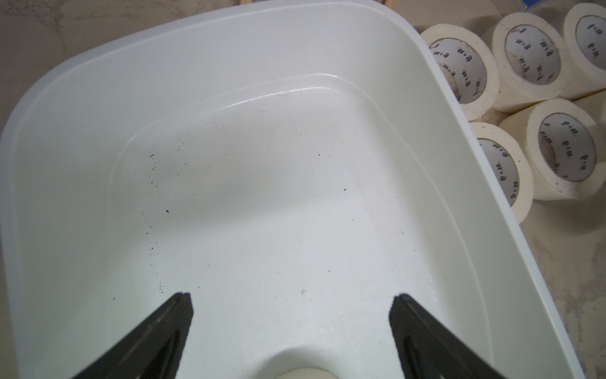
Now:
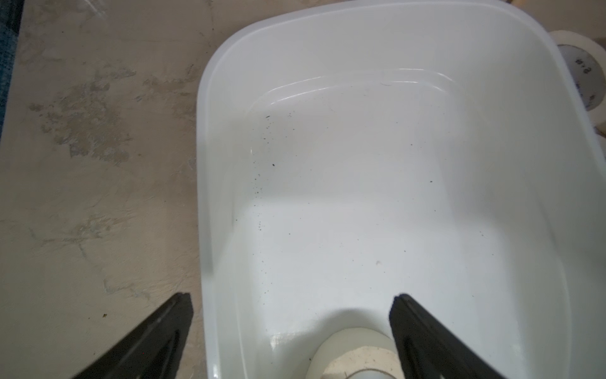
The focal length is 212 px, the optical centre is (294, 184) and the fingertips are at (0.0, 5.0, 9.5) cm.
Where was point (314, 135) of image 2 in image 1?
[212, 166]
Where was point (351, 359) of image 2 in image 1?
out of view
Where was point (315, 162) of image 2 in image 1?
[217, 197]
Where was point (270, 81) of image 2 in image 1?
[137, 116]
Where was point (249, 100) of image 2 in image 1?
[115, 143]
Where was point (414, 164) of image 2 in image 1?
[325, 175]
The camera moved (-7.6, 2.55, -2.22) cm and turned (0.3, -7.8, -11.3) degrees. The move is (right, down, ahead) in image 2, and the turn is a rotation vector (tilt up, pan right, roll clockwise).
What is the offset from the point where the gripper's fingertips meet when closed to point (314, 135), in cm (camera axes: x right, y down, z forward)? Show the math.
In image 1: (212, 166)
Lens distortion: small
Without the rotation = (212, 166) rotated by (-0.3, 7.8, 11.3) degrees = (248, 156)
Shift in x = 248 - 314 = -66 px
Pixels from centre = 248 - 294 = -46 px
Depth = (focal length * move right - pixels from centre * move ahead) / shift = (212 * (-7.6) - (-46) * (-2.22)) / (-66) = (-1611.2 - 102.12) / (-66) = -1713.32 / (-66) = 26.0 cm
Right of the camera ~ 2.5 cm
Down from the camera ~ -5.5 cm
From the fingertips = (right, down, depth) - fingertips = (2.5, -5.5, 26.0) - (0.0, 5.0, 9.5) = (2.5, -10.5, 16.5) cm
Is that point where the fingertips would close? no
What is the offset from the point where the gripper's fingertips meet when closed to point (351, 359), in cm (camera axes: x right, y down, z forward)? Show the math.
In image 1: out of view, so can't triangulate
Depth by eye ~ 19.3 cm
Right of the camera ~ 5.3 cm
Down from the camera ~ 15.0 cm
From the fingertips = (right, down, depth) - fingertips = (5.3, 15.0, 19.3) - (0.0, 5.0, 9.5) = (5.3, 10.0, 9.8) cm
Is that point where the fingertips would close? no
